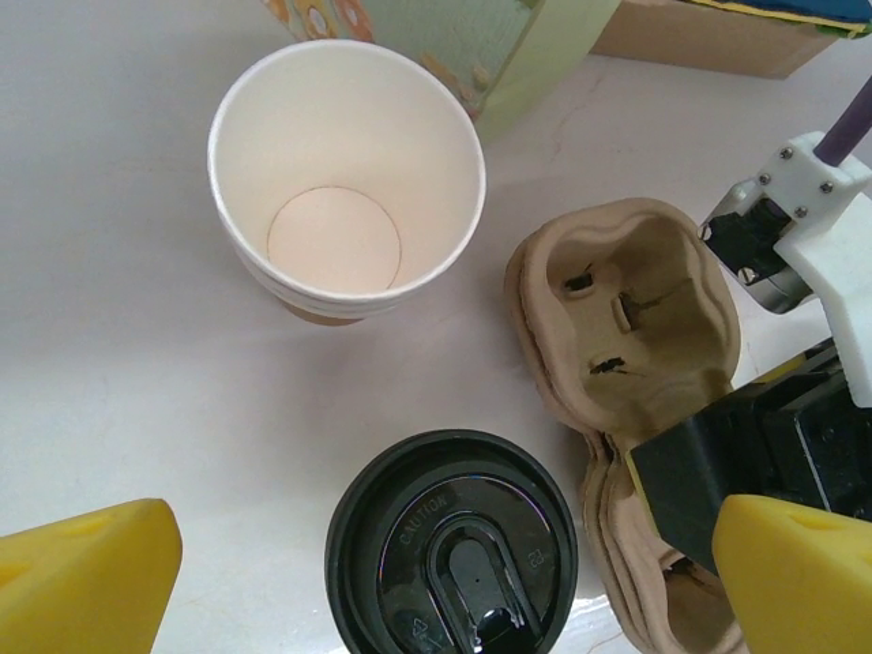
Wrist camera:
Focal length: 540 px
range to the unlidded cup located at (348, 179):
24.9 centimetres
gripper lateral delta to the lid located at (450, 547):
right by 0.2 centimetres
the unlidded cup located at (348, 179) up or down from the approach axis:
up
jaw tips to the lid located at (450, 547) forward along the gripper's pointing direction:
5.3 centimetres
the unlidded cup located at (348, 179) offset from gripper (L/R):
left by 4.4 centimetres
